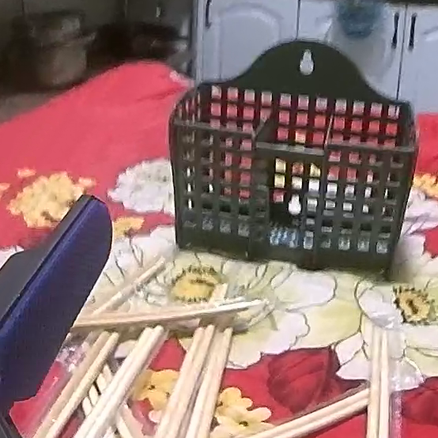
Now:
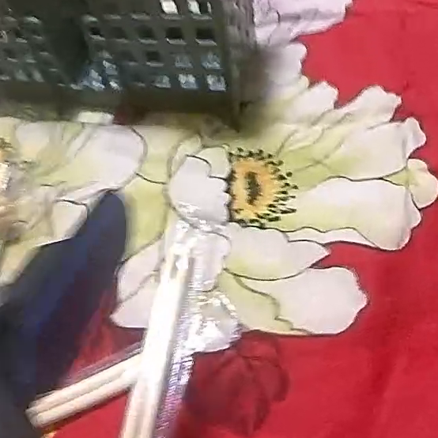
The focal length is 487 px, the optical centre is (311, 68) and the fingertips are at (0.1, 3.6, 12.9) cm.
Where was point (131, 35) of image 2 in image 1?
[338, 209]
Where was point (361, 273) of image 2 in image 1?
out of view
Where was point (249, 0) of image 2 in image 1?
[405, 201]
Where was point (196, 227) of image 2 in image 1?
[384, 325]
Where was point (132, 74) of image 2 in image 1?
[324, 238]
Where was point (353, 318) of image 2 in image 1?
out of view
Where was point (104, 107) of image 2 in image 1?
[288, 260]
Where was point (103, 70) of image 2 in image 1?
[302, 233]
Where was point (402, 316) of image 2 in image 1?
out of view
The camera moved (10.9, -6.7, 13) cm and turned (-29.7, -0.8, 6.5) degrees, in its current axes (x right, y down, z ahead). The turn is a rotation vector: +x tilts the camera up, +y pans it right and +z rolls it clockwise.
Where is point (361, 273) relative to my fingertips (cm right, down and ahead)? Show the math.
Same point in image 1: out of view, so can't triangulate
Estimated depth ≈ 17.6 cm
Right of the camera ≈ 2.0 cm
Down from the camera ≈ 7.9 cm
From the fingertips = (right, down, depth) − fingertips = (2.0, 7.9, 17.6) − (0.1, 3.6, 12.9) = (1.9, 4.3, 4.7) cm
Would the fingertips close on that exact spot? no
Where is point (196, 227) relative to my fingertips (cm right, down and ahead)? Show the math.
Same point in image 1: (384, 325)
Lens distortion: too large to triangulate
Estimated depth ≈ 19.4 cm
Right of the camera ≈ -4.8 cm
Down from the camera ≈ 6.7 cm
From the fingertips = (right, down, depth) − fingertips = (-4.8, 6.7, 19.4) − (0.1, 3.6, 12.9) = (-4.9, 3.1, 6.5) cm
Would the fingertips close on that exact spot? no
